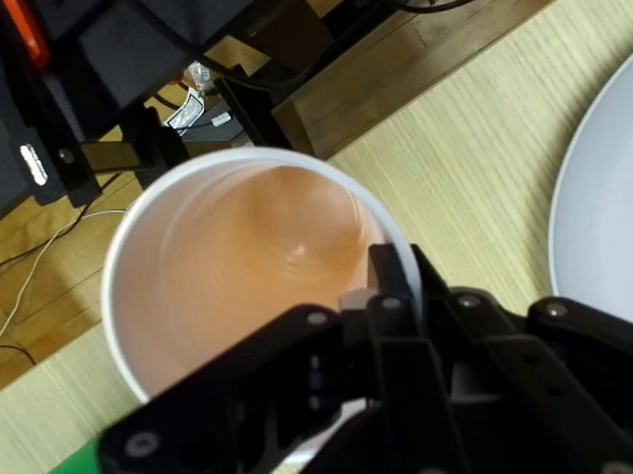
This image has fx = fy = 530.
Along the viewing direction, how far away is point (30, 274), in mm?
approximately 1289 millimetres
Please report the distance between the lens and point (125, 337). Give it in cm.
approximately 17 centimetres
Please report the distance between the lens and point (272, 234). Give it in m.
approximately 0.26 metres
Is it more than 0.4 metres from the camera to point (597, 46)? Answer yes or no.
no
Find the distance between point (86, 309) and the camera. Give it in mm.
approximately 1294 millimetres
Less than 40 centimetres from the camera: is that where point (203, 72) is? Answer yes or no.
no
